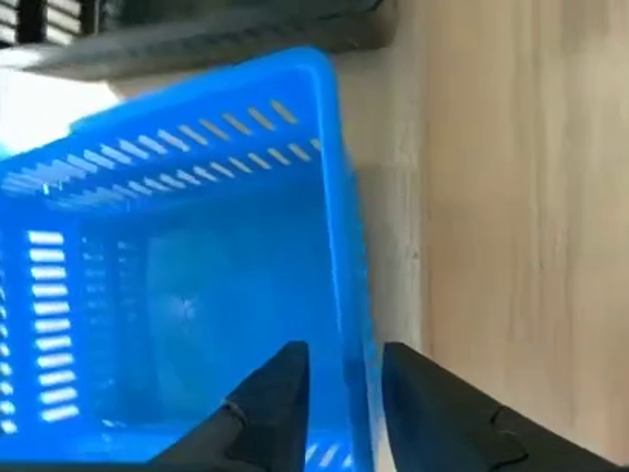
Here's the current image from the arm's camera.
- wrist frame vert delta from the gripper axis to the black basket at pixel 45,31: up: 0.08 metres
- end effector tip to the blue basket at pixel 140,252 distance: 0.15 metres
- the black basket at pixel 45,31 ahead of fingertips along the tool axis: 0.12 metres
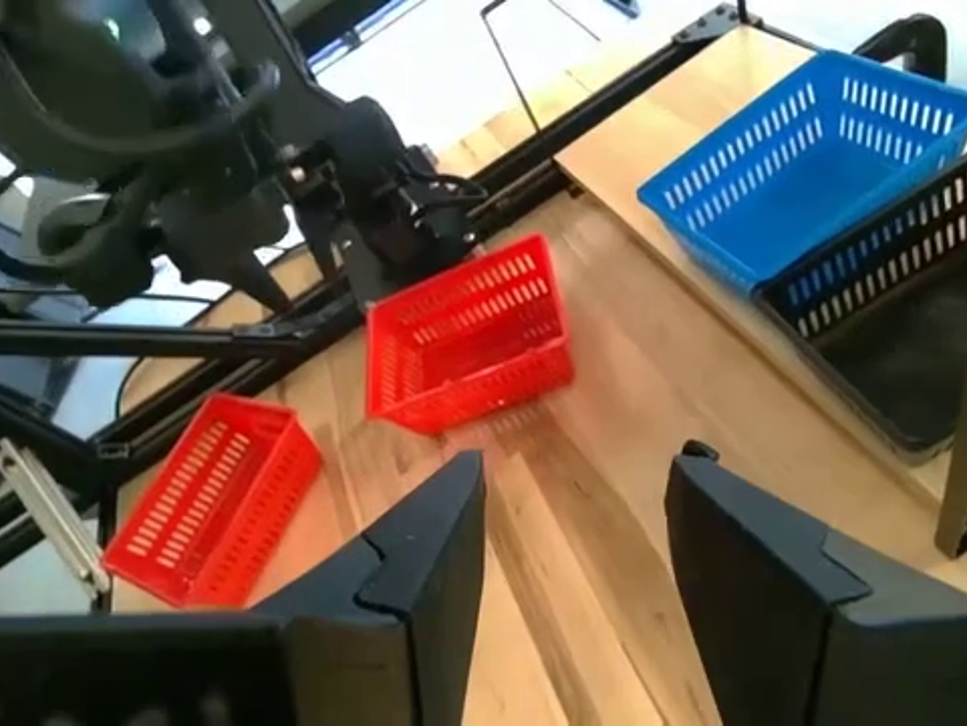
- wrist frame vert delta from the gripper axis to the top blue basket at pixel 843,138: up: 0.04 metres
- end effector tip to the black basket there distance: 0.32 metres
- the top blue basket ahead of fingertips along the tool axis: 0.35 metres
